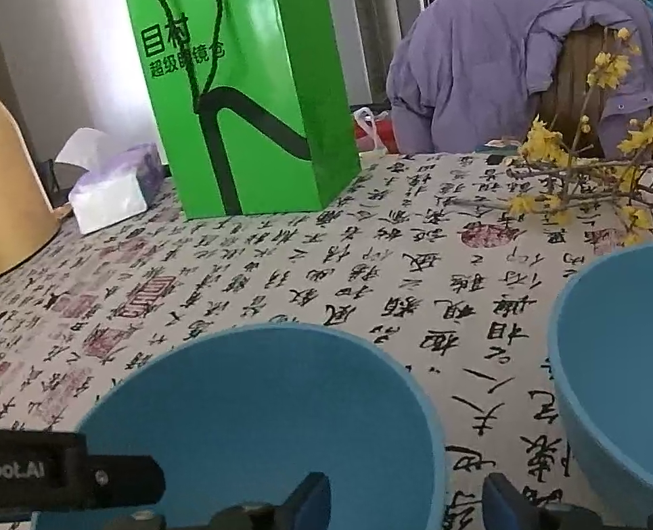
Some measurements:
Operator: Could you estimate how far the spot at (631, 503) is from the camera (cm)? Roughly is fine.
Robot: 12 centimetres
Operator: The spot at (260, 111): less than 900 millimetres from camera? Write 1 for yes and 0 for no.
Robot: 1
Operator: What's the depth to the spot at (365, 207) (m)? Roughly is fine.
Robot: 0.47 metres
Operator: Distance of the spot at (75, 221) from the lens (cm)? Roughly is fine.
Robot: 72 centimetres
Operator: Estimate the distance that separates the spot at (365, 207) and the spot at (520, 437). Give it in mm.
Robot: 296 millimetres
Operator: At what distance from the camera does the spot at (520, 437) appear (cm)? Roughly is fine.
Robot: 22 centimetres
